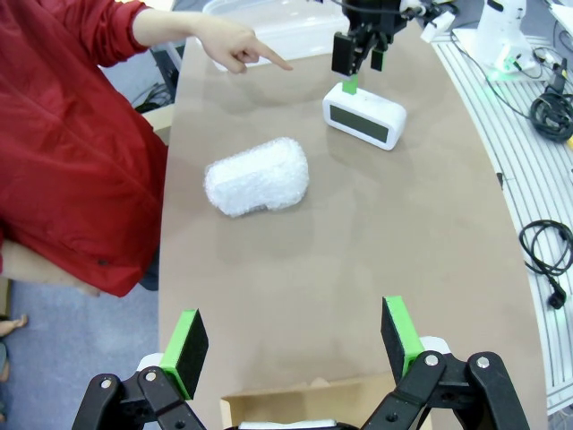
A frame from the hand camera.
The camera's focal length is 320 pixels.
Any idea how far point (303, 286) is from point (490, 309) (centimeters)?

around 28.8 centimeters

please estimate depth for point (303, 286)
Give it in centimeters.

around 47.2 centimeters

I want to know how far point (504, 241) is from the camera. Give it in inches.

around 17.4 inches

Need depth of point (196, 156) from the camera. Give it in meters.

around 0.596 meters

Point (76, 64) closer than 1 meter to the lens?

yep

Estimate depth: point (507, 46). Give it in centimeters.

around 65.1 centimeters

